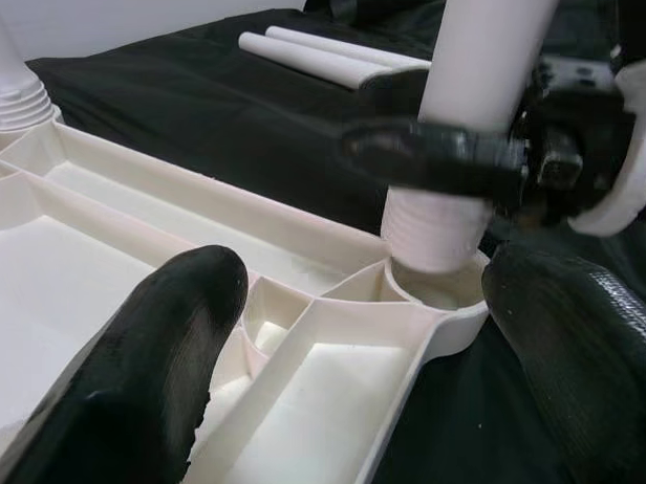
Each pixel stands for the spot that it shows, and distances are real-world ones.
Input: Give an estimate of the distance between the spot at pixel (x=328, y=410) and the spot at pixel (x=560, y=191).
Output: Around 13.1cm
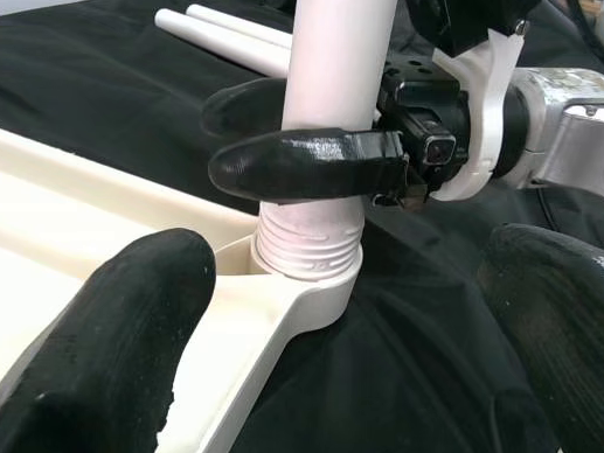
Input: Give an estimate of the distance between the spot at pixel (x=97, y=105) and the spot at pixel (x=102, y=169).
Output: Around 13.0cm
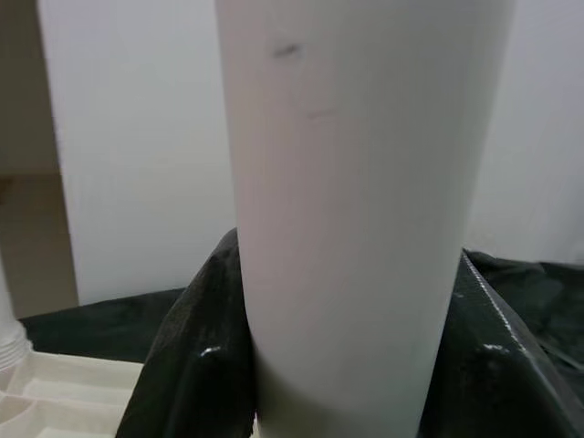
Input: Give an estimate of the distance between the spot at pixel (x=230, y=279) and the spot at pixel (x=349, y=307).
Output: Around 2.3cm
